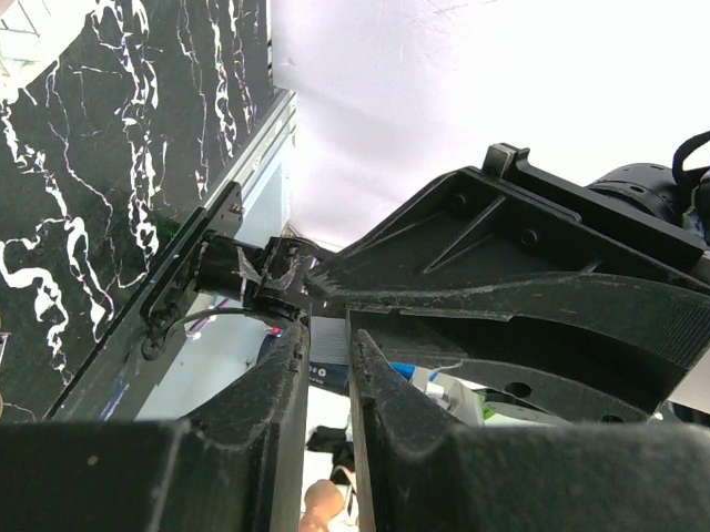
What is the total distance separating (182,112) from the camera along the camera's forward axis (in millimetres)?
398

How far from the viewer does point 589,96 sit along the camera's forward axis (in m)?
0.571

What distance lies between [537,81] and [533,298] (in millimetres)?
504

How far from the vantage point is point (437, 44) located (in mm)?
567

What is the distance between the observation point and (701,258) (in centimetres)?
15.4

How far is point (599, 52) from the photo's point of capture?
53.3 centimetres

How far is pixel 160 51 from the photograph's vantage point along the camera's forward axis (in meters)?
0.344

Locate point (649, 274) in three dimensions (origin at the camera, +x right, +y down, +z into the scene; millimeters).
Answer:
(92, 3, 152)

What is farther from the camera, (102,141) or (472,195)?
(102,141)

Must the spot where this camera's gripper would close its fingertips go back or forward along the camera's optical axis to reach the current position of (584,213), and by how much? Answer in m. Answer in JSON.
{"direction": "forward", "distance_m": 0.023}

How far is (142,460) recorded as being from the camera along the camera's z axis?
0.101 feet

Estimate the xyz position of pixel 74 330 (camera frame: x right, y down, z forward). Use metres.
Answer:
(-0.200, 0.046, 0.332)

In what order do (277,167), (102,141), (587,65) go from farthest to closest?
(277,167) > (587,65) > (102,141)

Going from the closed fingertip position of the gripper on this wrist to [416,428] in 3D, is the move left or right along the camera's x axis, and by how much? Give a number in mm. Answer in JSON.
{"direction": "right", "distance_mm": 18}

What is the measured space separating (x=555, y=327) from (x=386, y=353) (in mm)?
68

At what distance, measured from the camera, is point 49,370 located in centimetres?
31.6

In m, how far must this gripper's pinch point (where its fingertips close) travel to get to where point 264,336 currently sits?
0.786

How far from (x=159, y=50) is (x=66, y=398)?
26.6cm

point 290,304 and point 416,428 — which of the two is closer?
point 416,428

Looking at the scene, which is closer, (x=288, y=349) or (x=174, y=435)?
(x=174, y=435)

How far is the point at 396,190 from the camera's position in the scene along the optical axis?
0.751 m

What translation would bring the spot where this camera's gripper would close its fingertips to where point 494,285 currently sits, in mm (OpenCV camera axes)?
(52, -13, 2)

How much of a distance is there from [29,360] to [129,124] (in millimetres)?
172

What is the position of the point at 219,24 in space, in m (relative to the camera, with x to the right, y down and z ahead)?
(-0.120, -0.213, 0.418)

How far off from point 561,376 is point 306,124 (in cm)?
60.1

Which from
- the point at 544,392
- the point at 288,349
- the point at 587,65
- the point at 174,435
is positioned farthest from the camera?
the point at 587,65

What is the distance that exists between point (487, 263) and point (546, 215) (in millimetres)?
26
